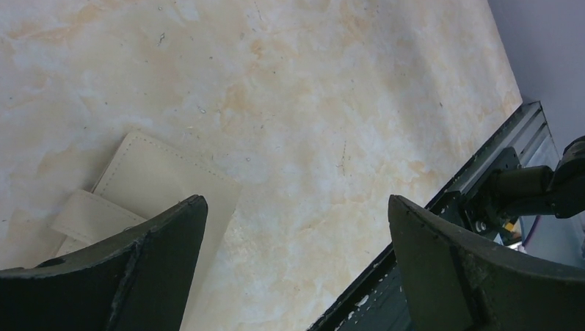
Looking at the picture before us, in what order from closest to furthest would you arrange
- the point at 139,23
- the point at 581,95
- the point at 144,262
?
the point at 144,262 → the point at 139,23 → the point at 581,95

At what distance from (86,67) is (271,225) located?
151 millimetres

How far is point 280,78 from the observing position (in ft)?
0.841

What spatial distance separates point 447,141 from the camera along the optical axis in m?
0.393

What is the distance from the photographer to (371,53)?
331 millimetres

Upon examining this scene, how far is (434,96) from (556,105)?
1.286 feet

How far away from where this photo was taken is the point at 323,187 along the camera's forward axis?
10.46 inches

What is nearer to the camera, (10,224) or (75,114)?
(10,224)

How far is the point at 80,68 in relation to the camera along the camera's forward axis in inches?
6.93

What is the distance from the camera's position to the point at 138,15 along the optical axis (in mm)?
198

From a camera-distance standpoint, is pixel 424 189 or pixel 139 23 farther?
pixel 424 189

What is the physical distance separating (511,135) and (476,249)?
0.537 meters

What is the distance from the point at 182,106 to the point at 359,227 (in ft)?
0.585

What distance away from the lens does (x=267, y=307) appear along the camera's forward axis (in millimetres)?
221

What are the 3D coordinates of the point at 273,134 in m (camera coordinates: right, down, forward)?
(-0.015, -0.024, 0.244)

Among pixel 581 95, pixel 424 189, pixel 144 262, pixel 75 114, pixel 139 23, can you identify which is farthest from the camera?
pixel 581 95

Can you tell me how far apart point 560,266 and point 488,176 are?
15.82 inches

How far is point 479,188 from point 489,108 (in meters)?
0.153

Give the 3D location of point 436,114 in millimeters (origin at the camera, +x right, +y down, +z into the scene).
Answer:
(177, -63, 387)

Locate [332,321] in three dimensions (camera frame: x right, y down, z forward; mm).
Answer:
(32, 123, 251)

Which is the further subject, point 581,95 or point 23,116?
point 581,95

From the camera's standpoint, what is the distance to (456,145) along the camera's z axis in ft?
1.328

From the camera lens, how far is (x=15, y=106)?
15.8 centimetres
